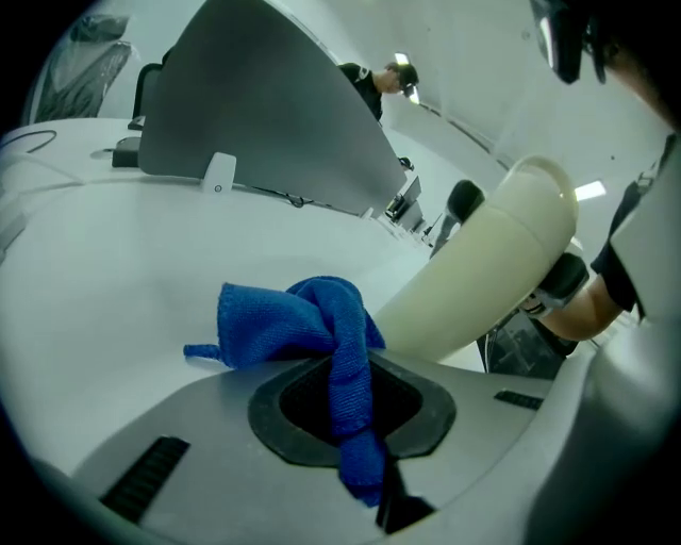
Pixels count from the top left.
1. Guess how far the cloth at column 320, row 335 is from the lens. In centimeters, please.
I'd say 8.0 cm.
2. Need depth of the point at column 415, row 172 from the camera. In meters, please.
3.232 m from the camera.
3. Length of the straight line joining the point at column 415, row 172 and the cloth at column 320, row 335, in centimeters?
Around 424.7 cm.
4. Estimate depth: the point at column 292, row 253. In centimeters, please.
Around 21.0 cm.
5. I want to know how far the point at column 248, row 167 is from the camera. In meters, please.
Around 0.210 m.
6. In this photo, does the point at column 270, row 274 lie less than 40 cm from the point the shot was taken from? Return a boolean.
True
